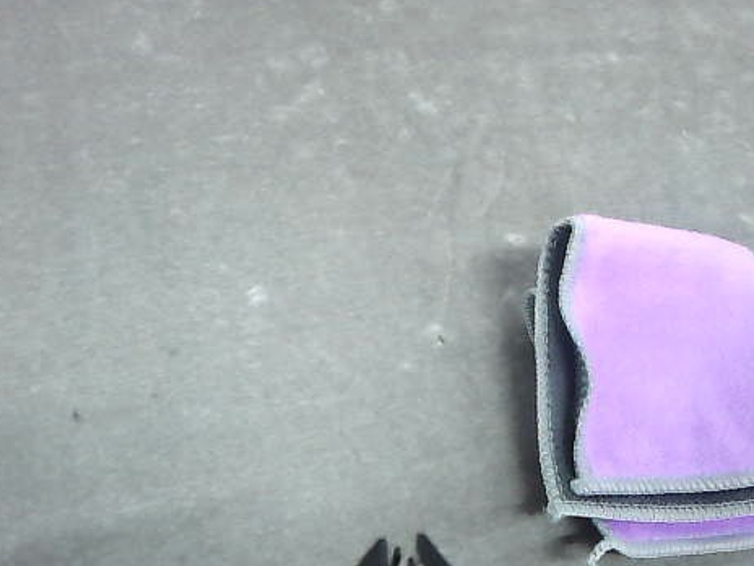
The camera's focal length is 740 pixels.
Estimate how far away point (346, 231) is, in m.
0.336
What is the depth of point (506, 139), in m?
0.380
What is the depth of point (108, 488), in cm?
26.6
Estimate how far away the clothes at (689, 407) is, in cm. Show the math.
Physical size ≈ 13.4 cm
Endpoints: (671, 230), (705, 553)
Size in the image = sqrt((705 - 671)^2 + (553 - 230)^2) = 325 px
Distance = focal length * physical size / size in the image = 740 * 13.4 / 325 = 30.5 cm
